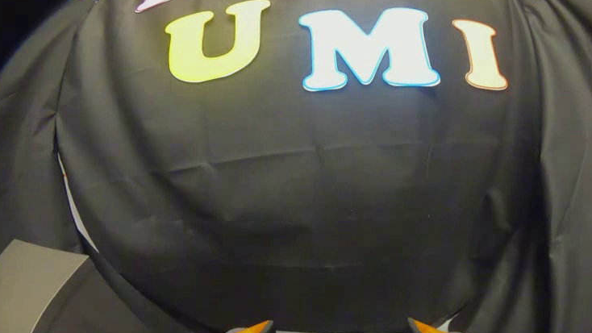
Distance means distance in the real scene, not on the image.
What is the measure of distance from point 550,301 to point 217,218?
109.9cm

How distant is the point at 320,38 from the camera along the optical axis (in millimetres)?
676

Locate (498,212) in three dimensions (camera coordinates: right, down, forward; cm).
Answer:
(69.5, 14.5, 71.2)

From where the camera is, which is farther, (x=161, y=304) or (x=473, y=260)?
(x=161, y=304)

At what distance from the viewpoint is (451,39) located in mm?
608

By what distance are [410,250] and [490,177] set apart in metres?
0.395

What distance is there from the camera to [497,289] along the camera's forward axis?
2.152 feet

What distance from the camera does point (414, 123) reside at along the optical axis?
67.7cm

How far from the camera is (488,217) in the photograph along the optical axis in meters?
0.728

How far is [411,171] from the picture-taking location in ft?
2.304

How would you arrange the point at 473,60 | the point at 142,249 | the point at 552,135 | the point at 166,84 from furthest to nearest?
the point at 142,249, the point at 166,84, the point at 473,60, the point at 552,135

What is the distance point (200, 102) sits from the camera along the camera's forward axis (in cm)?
73.8

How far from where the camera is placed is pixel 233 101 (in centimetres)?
73.5

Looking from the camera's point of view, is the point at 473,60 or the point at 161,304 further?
the point at 161,304

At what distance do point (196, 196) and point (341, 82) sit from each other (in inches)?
22.16

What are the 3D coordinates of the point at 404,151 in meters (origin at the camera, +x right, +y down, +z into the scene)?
(0.296, -0.056, 0.695)

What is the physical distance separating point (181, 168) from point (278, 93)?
1.243ft

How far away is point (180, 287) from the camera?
848 millimetres

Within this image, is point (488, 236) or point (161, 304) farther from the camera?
point (161, 304)

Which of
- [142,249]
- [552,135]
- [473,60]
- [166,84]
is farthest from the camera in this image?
[142,249]

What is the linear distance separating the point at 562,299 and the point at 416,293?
557 mm

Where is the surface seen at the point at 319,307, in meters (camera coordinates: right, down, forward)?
(0.070, 0.578, 0.822)

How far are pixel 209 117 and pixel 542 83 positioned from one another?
1.014 m
